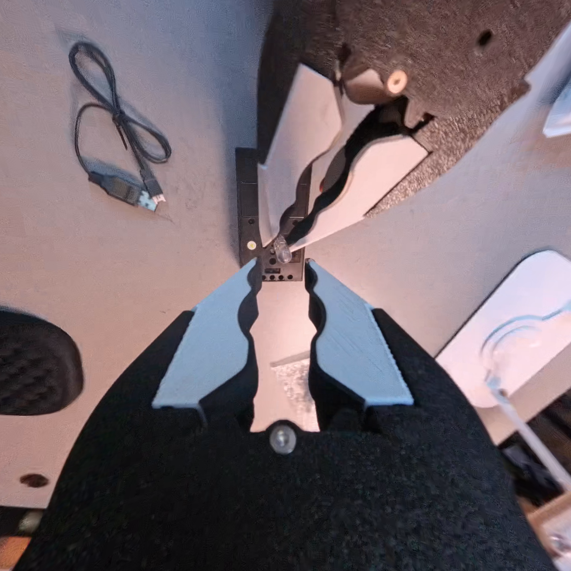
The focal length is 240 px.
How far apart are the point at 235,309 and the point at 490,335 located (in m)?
0.35

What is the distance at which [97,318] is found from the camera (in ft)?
0.79

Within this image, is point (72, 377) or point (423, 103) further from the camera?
point (72, 377)

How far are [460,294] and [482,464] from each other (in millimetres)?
276

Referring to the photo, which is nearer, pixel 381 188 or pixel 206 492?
pixel 206 492

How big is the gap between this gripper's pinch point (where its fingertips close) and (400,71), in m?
0.10

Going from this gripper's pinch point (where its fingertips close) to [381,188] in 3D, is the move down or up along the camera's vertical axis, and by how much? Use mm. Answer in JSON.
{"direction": "up", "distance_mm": 34}

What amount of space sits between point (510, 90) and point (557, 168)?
0.22 metres

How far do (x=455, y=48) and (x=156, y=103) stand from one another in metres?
0.18

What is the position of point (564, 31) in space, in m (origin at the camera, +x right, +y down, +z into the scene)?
(0.206, -0.187, 0.177)

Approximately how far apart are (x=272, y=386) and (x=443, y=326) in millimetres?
226

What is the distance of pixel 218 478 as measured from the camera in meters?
0.05

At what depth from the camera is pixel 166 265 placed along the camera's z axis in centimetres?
22.4

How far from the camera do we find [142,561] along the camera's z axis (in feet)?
0.12

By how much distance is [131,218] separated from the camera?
202 millimetres

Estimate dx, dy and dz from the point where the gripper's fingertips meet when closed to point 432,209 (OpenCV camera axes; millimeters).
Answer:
(140, -58, 75)

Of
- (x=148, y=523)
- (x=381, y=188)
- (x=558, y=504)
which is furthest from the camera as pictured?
(x=558, y=504)

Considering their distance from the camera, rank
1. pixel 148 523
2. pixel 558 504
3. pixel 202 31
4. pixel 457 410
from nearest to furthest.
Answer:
1. pixel 148 523
2. pixel 457 410
3. pixel 202 31
4. pixel 558 504

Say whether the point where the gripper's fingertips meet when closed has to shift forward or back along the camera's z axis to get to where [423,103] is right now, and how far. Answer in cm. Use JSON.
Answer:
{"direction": "back", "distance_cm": 6.5}

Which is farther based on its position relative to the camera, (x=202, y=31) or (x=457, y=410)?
(x=202, y=31)

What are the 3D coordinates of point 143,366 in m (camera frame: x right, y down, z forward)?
(-0.043, 0.024, 0.072)

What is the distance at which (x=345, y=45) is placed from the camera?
0.08m

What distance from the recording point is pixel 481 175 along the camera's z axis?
21.8 cm

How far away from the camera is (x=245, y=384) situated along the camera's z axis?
0.228 ft

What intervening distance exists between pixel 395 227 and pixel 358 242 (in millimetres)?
38

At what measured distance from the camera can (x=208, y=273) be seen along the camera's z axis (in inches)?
9.11

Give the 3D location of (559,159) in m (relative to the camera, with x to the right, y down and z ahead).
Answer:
(0.250, -0.115, 0.219)
